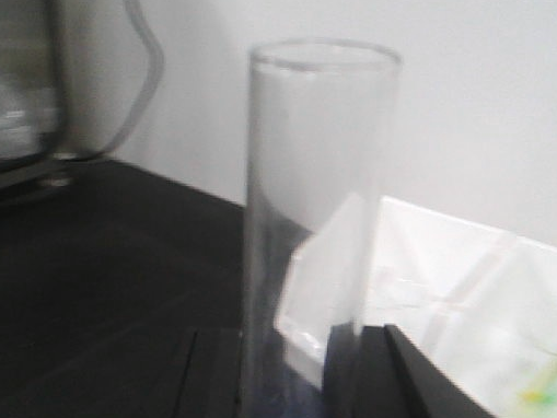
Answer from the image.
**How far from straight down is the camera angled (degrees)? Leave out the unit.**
66

